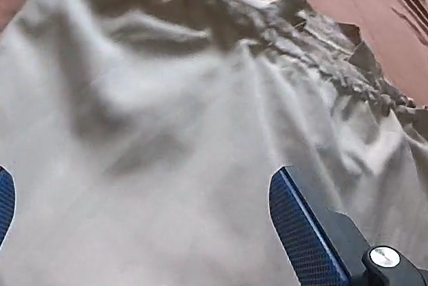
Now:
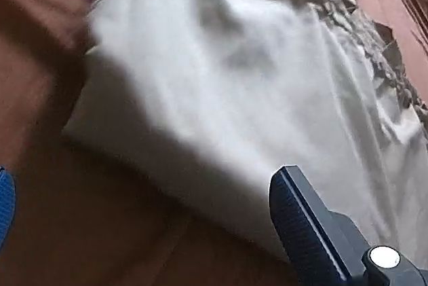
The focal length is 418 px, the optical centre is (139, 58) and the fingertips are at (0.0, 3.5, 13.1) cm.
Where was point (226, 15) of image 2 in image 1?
[107, 116]
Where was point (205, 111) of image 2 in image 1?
[66, 254]
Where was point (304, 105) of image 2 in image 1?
[223, 186]
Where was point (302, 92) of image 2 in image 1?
[221, 170]
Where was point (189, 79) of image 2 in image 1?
[45, 222]
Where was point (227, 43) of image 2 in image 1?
[112, 148]
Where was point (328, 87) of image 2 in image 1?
[262, 147]
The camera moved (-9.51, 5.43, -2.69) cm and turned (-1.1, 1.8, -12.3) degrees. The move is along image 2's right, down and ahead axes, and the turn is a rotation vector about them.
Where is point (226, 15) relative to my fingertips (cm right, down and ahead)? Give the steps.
Match in image 1: (107, 116)
Lens distortion: small
Corrected for the turn = (107, 116) rotated by (1.1, -1.8, 12.3) degrees = (83, 99)
Shift in x = 83 - 226 = -143 px
Pixels from centre = 83 - 139 = -56 px
Depth = (focal length · move right - pixels from centre · move ahead) / shift = (418 · (-9.51) - (-56) · (-2.69)) / (-143) = (-3975.18 - 150.64) / (-143) = -4125.82 / (-143) = 28.9 cm
Right of the camera = (x - centre x) · depth / focal length = (226 - 139) · 28.9 / 418 = 6.0 cm
Down from the camera = (y - centre y) · depth / focal length = (15 - 58) · 28.9 / 418 = -3.0 cm
Offset = (right, down, depth) - fingertips = (6.0, -3.0, 28.9) - (0.0, 3.5, 13.1) = (6.0, -6.5, 15.8) cm
Is that point where the fingertips would close? no
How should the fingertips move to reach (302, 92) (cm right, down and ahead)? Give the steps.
Match in image 1: (221, 170)
Lens distortion: significant, but it mostly cancels in the depth
Corrected for the turn = (221, 170) rotated by (1.1, -1.8, 12.3) degrees = (183, 174)
Shift in x = 183 - 302 = -119 px
Pixels from centre = 183 - 139 = 44 px
Depth = (focal length · move right - pixels from centre · move ahead) / shift = (418 · (-9.51) - 44 · (-2.69)) / (-119) = (-3975.18 - (-118.36)) / (-119) = -3856.82 / (-119) = 32.4 cm
Right of the camera ≈ 13.4 cm
Down from the camera ≈ 2.8 cm
Offset = (right, down, depth) - fingertips = (13.4, 2.8, 32.4) - (0.0, 3.5, 13.1) = (13.4, -0.7, 19.3) cm
Is that point where the fingertips would close? no
